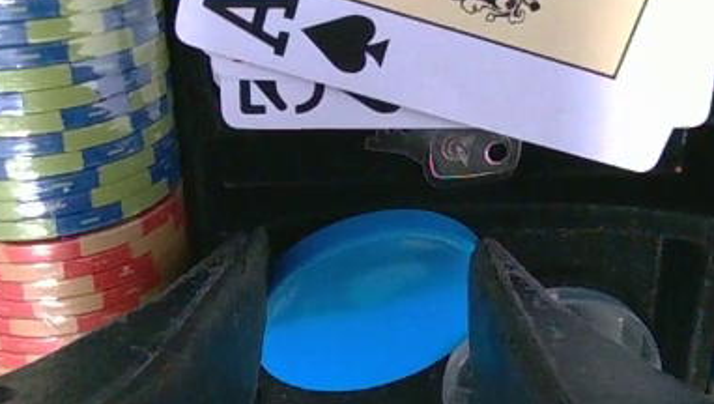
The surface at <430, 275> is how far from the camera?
Maybe 15.5 cm.
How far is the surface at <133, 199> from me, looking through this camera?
I'd estimate 13.0 cm.
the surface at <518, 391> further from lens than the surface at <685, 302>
Nope.
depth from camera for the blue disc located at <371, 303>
I'd say 15.6 cm.
